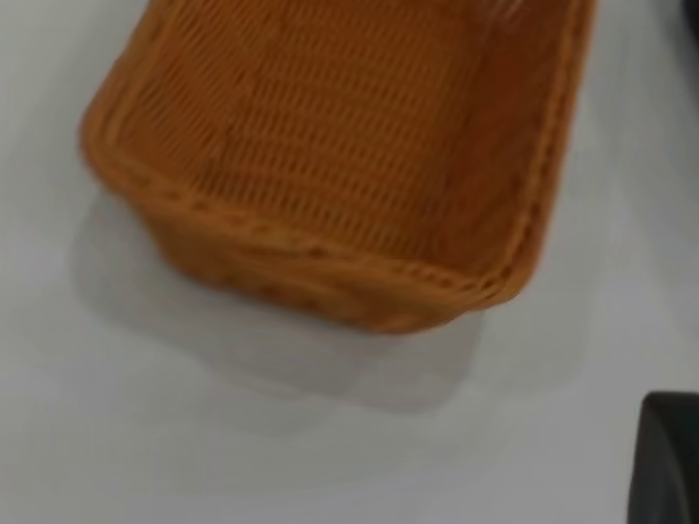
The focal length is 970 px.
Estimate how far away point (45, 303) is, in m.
0.456
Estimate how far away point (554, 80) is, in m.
0.468
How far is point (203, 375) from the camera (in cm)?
44.9
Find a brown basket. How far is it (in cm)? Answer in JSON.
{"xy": [359, 109], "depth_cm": 53.9}
